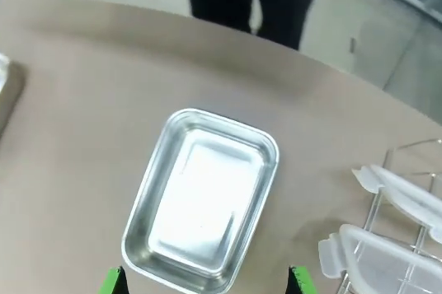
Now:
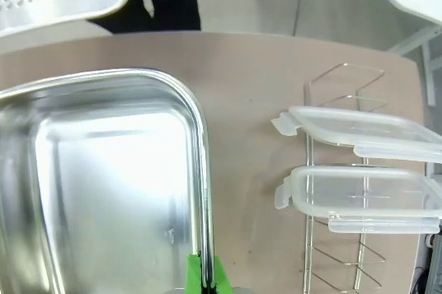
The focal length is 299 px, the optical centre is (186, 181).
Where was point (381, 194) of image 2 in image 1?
[419, 286]
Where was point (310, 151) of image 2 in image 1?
[372, 215]
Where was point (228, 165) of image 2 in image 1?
[288, 200]
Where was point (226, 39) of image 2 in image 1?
[330, 73]
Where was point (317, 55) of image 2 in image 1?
[410, 124]
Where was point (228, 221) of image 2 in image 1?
[265, 256]
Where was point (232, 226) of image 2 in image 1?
[267, 262]
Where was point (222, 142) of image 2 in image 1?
[291, 174]
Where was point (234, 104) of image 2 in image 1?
[317, 140]
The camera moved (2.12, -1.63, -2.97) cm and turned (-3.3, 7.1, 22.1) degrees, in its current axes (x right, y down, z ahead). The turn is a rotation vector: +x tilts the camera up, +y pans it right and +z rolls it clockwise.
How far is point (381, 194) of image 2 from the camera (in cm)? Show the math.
Same point in image 1: (419, 286)
Lens distortion: too large to triangulate
Depth ~ 37.9 cm
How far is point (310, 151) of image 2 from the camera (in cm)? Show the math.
Same point in image 1: (372, 215)
Lens distortion: too large to triangulate
Depth ~ 38.5 cm
